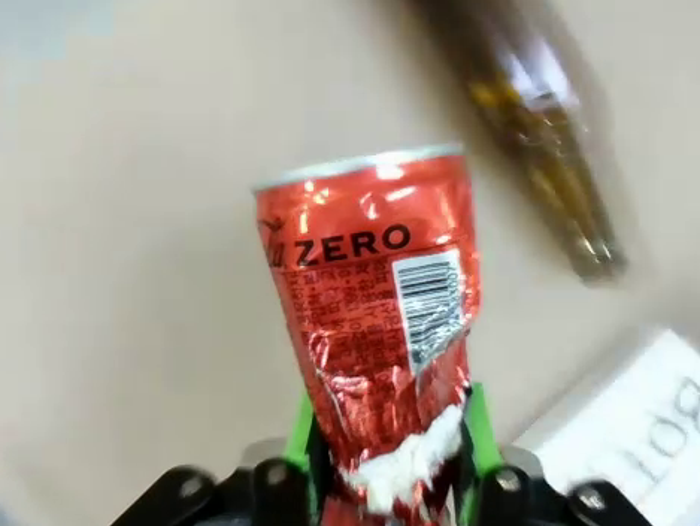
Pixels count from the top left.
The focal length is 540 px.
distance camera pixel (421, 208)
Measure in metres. About 0.113 metres.
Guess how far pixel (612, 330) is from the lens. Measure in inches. About 11.2 inches.
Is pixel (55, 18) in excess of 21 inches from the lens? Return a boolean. False
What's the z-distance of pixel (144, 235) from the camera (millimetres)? About 240 millimetres.
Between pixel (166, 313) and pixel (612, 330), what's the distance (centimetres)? About 24.2 centimetres.
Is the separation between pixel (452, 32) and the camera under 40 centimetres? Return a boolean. True
